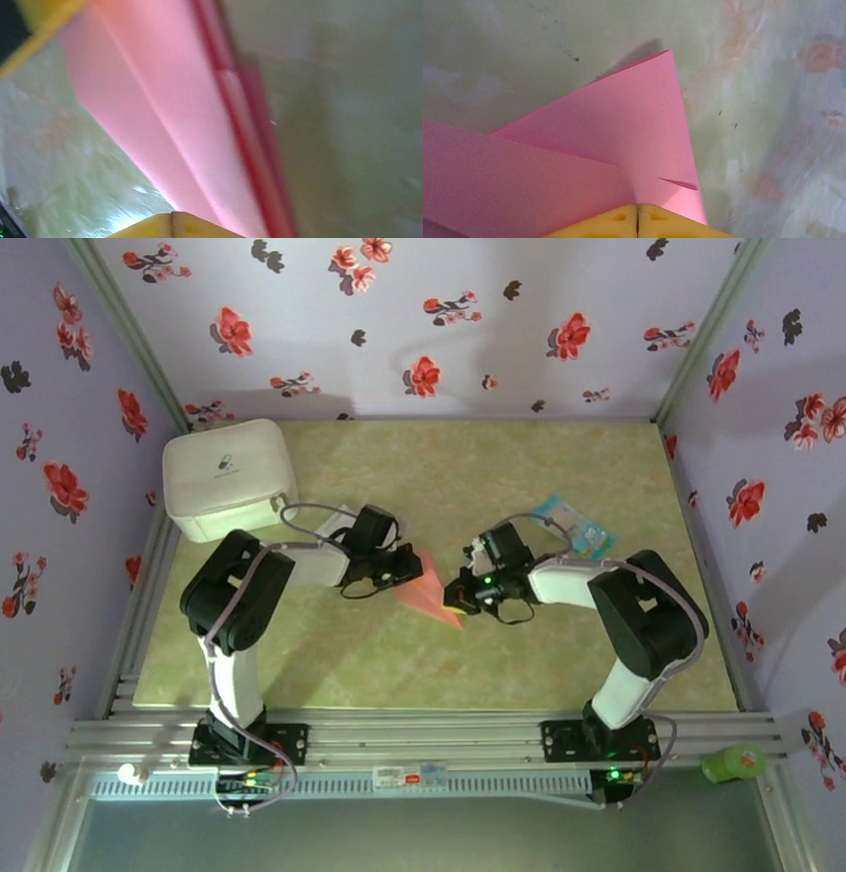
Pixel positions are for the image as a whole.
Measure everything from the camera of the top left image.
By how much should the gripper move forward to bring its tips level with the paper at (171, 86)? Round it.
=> approx. 1 inch
